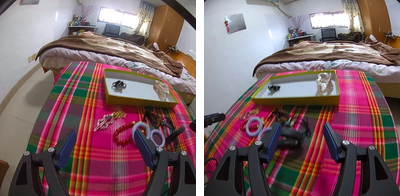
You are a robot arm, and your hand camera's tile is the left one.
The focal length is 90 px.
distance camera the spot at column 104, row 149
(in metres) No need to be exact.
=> The depth is 0.16 metres.
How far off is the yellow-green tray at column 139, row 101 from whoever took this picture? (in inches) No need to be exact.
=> Estimated at 9 inches.
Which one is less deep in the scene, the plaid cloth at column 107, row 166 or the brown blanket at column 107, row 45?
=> The plaid cloth.
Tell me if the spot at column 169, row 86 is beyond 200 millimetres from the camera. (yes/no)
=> yes
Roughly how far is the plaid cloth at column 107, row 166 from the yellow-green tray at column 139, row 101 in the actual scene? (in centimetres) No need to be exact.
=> I get 18 centimetres.
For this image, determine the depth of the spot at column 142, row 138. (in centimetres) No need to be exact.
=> 9 centimetres from the camera.
